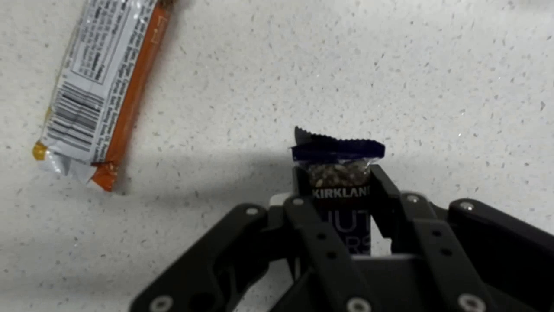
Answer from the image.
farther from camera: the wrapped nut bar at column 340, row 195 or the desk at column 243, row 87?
the desk
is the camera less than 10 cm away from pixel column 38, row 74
no
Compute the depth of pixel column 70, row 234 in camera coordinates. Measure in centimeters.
21.0 cm
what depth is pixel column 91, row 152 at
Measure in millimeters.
174 mm
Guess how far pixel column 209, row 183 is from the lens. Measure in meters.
0.207 m
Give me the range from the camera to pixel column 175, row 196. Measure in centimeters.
20.8 cm
